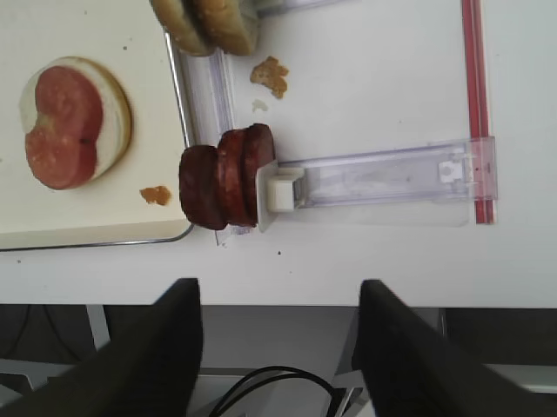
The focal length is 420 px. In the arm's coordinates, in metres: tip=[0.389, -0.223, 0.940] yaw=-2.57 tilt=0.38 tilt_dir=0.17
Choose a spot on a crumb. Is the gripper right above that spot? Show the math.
Crumb: pixel (267, 74)
Where the gripper would land: (370, 187)
Offset right in the image ≈ -0.072 m
Offset up in the image ≈ 0.073 m
Image right, in the arm's axes = (cos(yaw), sin(yaw)) = (cos(-2.57), sin(-2.57)) = (-0.841, -0.541)
Image up, in the arm's axes = (-sin(yaw), cos(yaw)) = (0.541, -0.841)
Move = offset right · image right + offset up · image up = -0.072 · (-0.841, -0.541) + 0.073 · (0.541, -0.841) = (0.100, -0.022) m
Goal = tip + move = (0.389, -0.223) + (0.100, -0.022) = (0.489, -0.245) m
Distance to move = √(0.100² + (-0.022)²) = 0.102 m
Lined up (within 0.02 m)? 0.102 ≥ 0.02, so no
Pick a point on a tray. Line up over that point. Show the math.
Tray: pixel (118, 34)
Where the gripper would land: (370, 187)
Offset right in the image ≈ -0.184 m
Offset up in the image ≈ 0.100 m
Image right, in the arm's axes = (cos(yaw), sin(yaw)) = (cos(-2.57), sin(-2.57)) = (-0.841, -0.541)
Image up, in the arm's axes = (-sin(yaw), cos(yaw)) = (0.541, -0.841)
Move = offset right · image right + offset up · image up = -0.184 · (-0.841, -0.541) + 0.100 · (0.541, -0.841) = (0.209, 0.015) m
Goal = tip + move = (0.389, -0.223) + (0.209, 0.015) = (0.598, -0.208) m
Distance to move = √(0.209² + 0.015²) = 0.210 m
Lined up before the move (within 0.02 m)? 0.210 ≥ 0.02, so no
